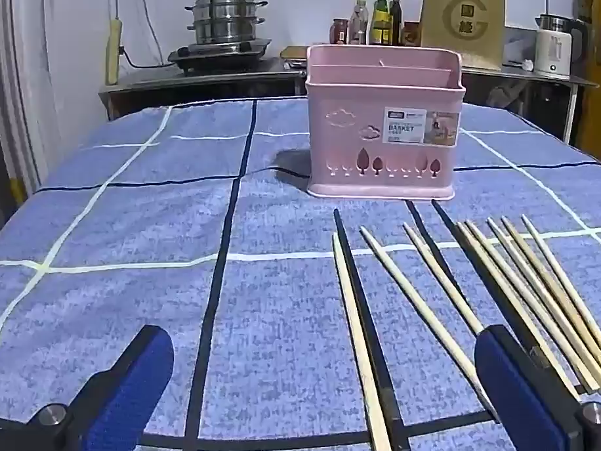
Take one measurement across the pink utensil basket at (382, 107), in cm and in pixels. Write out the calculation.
True span ≈ 13.8 cm
Edge pixels: (309, 120), (459, 123)
Apparent span = √((459 − 309)² + (123 − 120)²) = 150 px
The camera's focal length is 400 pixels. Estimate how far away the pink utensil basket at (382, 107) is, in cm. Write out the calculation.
Distance = focal length × true span / apparent span = 400 × 13.8 / 150 = 36.8 cm
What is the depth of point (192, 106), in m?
0.697
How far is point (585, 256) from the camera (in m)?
0.290
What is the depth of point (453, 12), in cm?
116.7
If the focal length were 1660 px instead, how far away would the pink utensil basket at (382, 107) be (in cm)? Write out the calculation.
Distance = focal length × true span / apparent span = 1660 × 13.8 / 150 = 152.7 cm
